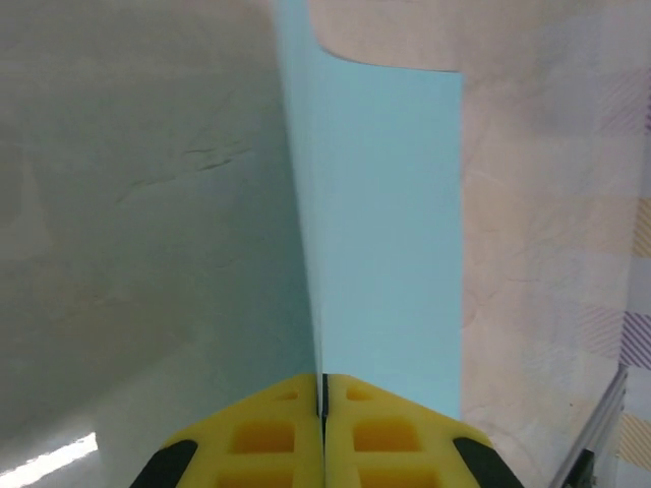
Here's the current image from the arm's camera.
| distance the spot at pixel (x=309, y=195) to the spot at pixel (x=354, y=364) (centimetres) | 7 |
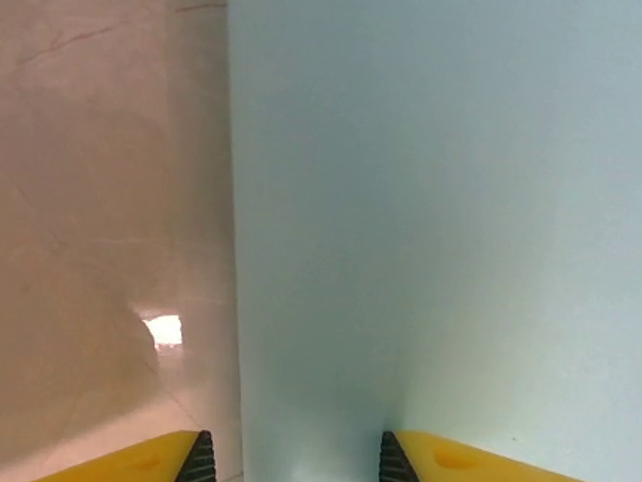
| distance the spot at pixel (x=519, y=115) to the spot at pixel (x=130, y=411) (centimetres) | 9 |
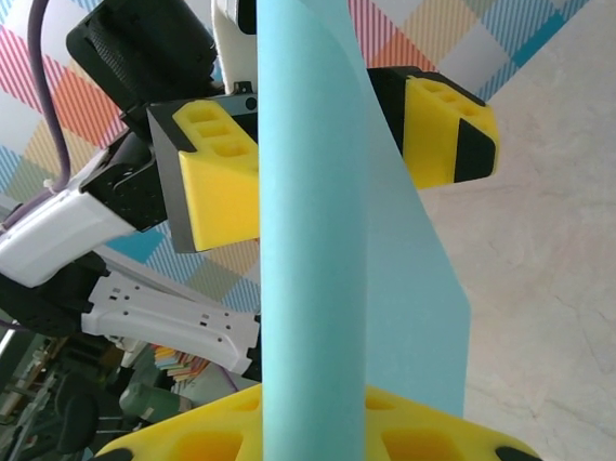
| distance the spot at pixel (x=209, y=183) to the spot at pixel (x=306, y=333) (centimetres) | 9 |
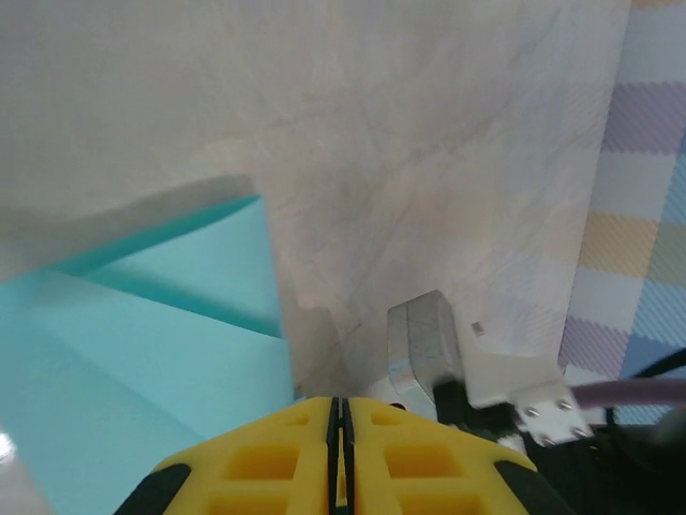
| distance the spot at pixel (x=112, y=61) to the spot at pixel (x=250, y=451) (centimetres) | 10 |
